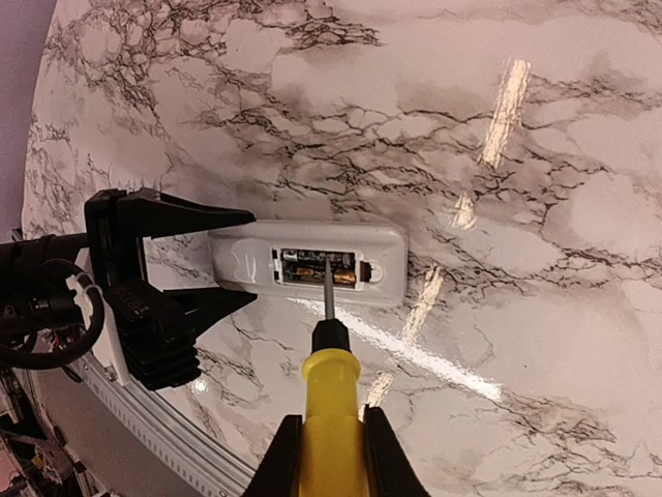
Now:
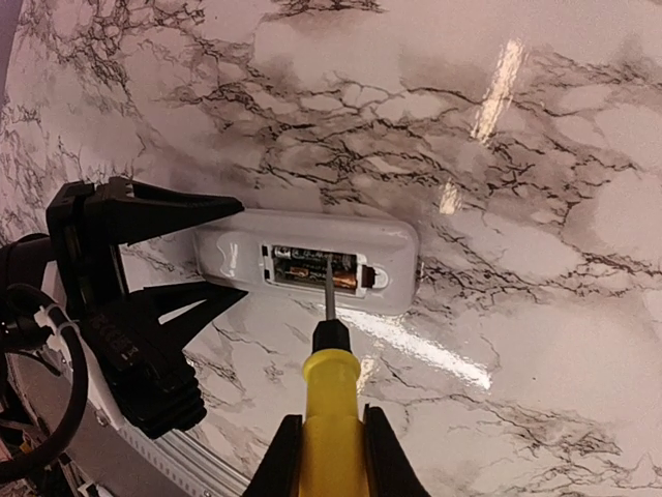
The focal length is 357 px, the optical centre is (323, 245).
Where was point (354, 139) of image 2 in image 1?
[359, 156]
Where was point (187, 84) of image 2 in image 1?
[212, 108]
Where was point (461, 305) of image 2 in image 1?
[456, 299]
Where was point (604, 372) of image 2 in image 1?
[591, 359]
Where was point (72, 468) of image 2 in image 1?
[87, 477]
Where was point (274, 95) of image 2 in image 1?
[290, 119]
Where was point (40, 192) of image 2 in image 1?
[69, 206]
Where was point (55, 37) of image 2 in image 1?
[83, 62]
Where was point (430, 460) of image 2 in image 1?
[434, 449]
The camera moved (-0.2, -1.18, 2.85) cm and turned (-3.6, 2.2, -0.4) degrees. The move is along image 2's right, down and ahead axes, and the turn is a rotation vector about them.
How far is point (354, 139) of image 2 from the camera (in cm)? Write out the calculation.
Match in image 1: (359, 156)
Lens distortion: small
Corrected for the turn = (359, 156) rotated by (3.6, -2.2, 0.4) degrees = (346, 132)
Parallax in x = 346 − 354 = -8 px, too small to triangulate
Depth ≈ 18.0 cm
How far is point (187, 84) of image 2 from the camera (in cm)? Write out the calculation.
Match in image 1: (212, 108)
Lens distortion: too large to triangulate
Depth ≈ 21.4 cm
